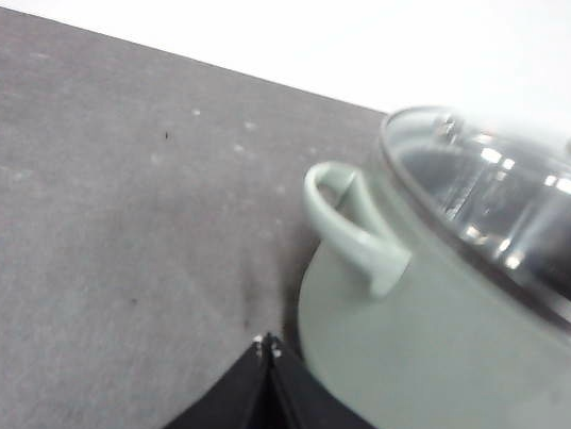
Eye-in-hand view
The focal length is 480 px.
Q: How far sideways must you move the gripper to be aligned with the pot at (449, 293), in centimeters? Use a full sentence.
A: The side-to-side move that centers the gripper on the pot at (449, 293) is 7.1 cm right.
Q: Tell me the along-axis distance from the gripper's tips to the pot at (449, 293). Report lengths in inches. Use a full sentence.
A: Only counting the approach direction, the pot at (449, 293) is forward of the fingertip plane by 2.7 in.
